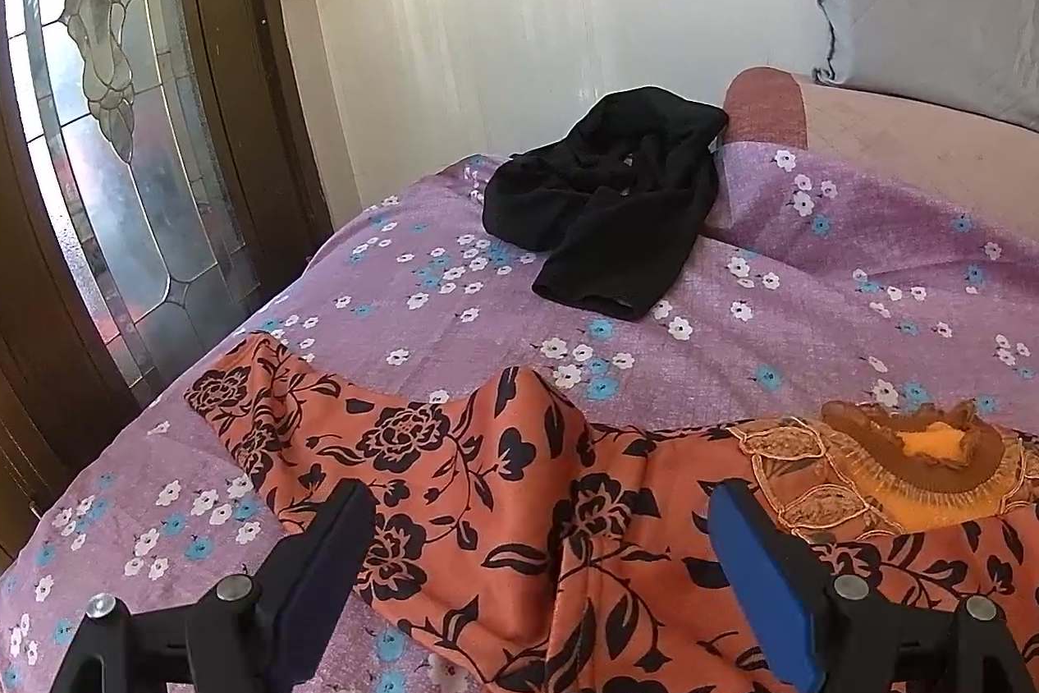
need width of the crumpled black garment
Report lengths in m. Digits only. 0.223
